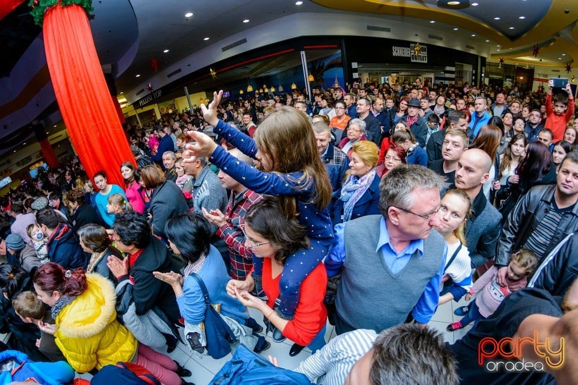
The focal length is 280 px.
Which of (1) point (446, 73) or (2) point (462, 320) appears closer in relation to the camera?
(2) point (462, 320)

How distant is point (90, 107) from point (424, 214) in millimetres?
5447

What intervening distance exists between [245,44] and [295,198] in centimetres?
1268

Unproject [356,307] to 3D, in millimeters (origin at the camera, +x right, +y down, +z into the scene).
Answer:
(320, 542, 1303)

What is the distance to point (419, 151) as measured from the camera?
311 cm

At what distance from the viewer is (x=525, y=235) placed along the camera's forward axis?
194 cm

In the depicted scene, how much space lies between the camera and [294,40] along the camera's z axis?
11.2 m

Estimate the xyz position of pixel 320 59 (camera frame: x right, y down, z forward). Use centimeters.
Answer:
(145, -613, 1266)

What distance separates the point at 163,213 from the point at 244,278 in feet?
3.18

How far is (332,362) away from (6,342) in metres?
2.66

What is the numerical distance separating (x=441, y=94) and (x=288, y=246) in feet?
19.7

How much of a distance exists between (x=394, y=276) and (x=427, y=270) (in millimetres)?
156

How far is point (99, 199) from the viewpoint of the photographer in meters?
3.48

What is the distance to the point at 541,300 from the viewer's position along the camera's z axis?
818 mm

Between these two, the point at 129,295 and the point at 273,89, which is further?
the point at 273,89

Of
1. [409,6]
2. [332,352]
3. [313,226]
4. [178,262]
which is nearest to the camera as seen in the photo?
[332,352]

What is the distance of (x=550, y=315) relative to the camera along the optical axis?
0.76m

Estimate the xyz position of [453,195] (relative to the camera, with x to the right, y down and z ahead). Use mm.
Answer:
(1029, 21, 1729)

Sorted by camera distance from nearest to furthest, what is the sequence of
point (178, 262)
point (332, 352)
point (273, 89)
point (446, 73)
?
point (332, 352) < point (178, 262) < point (273, 89) < point (446, 73)

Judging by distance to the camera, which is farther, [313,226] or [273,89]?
[273,89]

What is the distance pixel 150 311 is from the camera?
1965mm

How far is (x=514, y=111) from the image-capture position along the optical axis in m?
5.07

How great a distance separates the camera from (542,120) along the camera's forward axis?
4.62 meters
